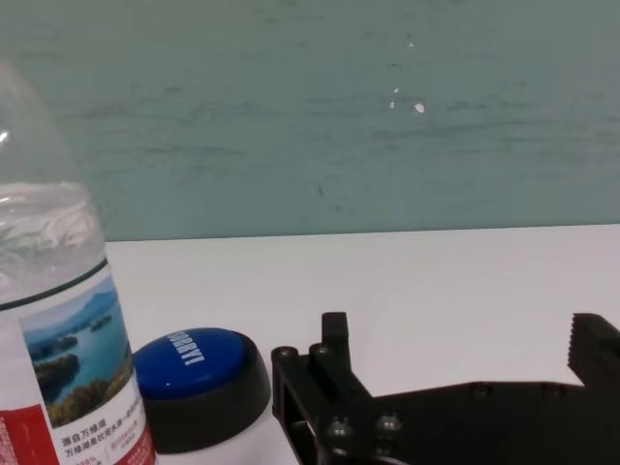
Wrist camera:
the blue-topped button depth value (inches) = 12.1
